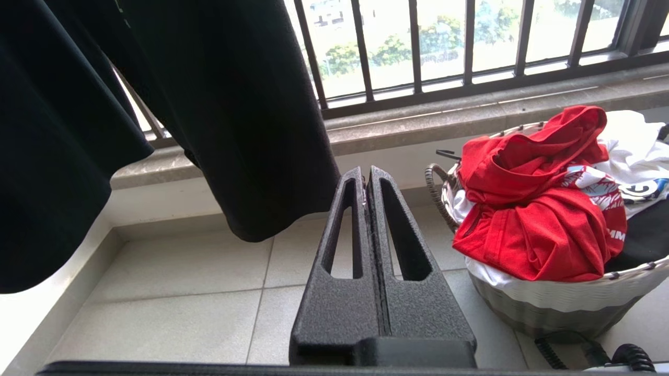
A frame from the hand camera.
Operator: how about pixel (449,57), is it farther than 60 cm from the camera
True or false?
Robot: True
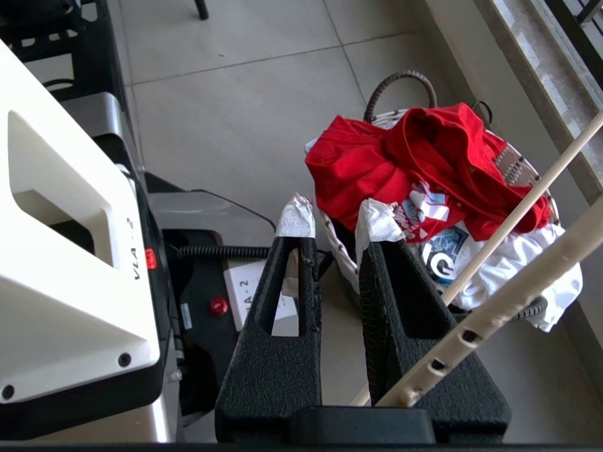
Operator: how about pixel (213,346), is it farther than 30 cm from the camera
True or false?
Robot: True
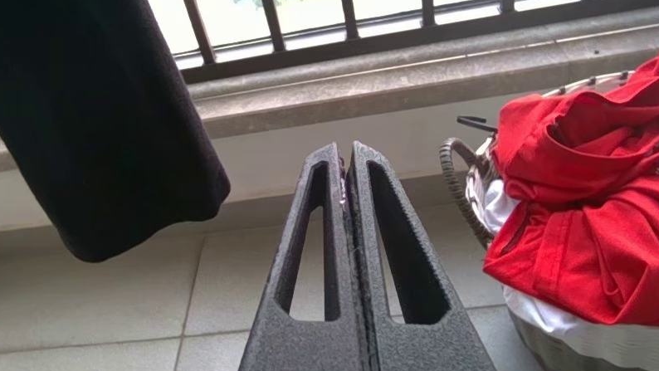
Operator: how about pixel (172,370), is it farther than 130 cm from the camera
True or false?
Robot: False
